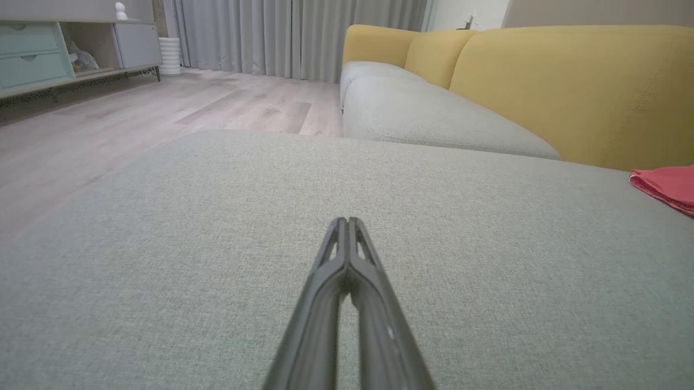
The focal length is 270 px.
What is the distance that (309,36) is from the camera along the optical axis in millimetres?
3190

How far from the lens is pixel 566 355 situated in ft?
0.547

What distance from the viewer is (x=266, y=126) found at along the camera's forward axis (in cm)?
163.5

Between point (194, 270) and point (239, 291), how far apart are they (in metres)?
0.040

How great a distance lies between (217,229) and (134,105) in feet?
7.002

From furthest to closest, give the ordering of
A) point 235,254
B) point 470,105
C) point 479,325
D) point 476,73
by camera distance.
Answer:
1. point 476,73
2. point 470,105
3. point 235,254
4. point 479,325

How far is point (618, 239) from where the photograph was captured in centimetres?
26.2

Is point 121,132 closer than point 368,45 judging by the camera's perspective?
Yes

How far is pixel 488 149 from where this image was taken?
2.171 ft

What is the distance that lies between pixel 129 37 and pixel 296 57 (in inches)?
71.09

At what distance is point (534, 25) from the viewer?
1304 mm

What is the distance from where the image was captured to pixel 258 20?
3077 millimetres

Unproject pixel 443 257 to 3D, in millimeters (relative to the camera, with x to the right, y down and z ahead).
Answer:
(81, 43, 220)

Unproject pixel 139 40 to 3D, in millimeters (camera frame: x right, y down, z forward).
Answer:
(-1689, -1351, 2055)

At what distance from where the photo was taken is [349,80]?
1.657 metres

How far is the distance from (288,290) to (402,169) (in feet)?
0.743

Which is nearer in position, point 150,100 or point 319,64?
point 150,100

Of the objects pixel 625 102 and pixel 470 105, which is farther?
pixel 470 105

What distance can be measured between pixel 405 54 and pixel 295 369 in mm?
2937

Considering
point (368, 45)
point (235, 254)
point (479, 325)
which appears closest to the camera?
point (479, 325)

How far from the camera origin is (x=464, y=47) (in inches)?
56.23

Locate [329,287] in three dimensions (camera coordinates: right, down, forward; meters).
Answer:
(-0.005, 0.022, 0.072)

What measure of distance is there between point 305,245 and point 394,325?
162 millimetres
